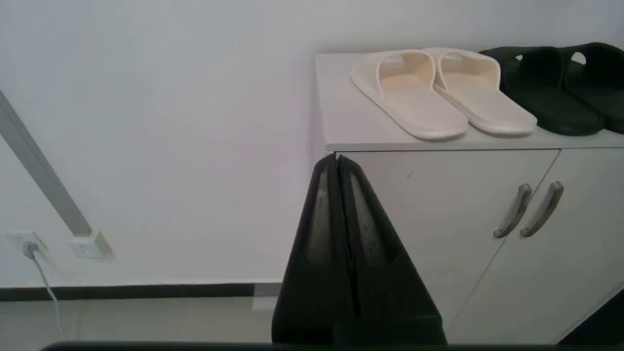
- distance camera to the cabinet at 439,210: 432 millimetres
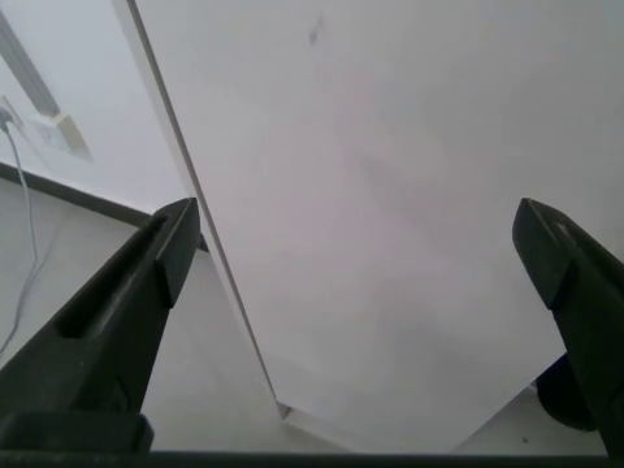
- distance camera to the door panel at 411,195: 235 millimetres
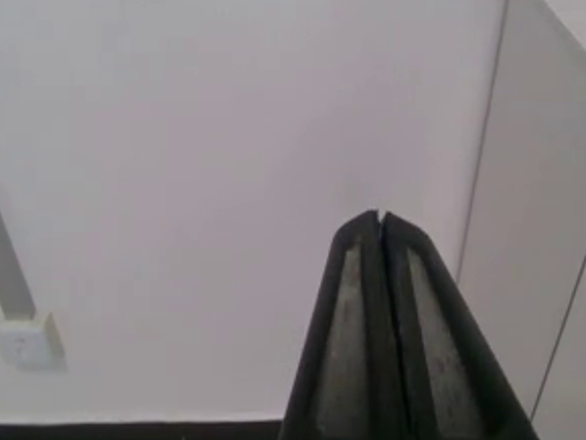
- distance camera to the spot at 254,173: 819 millimetres
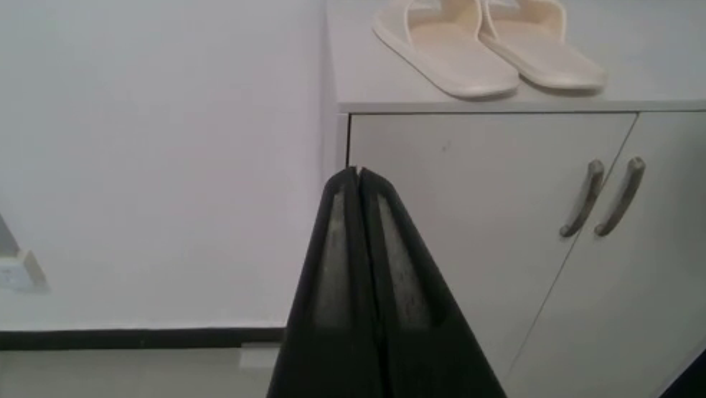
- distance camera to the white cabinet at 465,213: 516 millimetres
